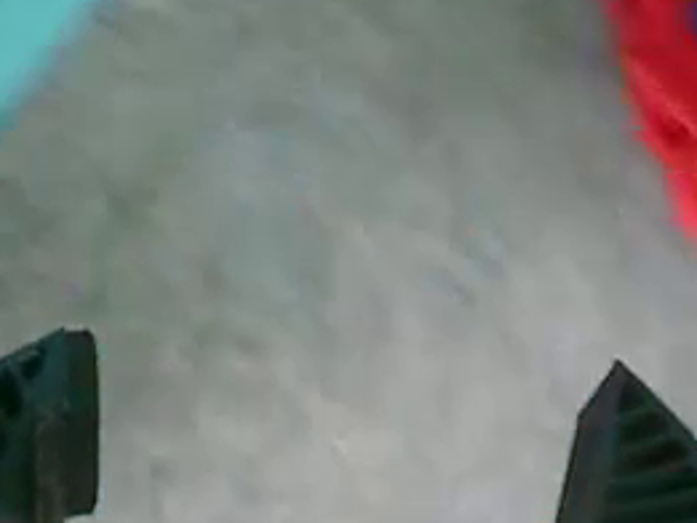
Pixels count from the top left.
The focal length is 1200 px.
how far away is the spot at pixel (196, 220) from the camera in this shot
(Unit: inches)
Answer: 9.3 in
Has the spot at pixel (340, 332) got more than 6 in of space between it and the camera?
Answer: Yes
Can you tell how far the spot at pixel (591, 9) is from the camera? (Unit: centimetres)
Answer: 24.7 cm
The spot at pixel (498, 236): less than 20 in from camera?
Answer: Yes
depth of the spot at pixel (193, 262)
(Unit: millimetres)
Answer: 239 mm
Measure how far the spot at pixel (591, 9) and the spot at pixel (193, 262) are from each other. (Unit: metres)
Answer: 0.094 m
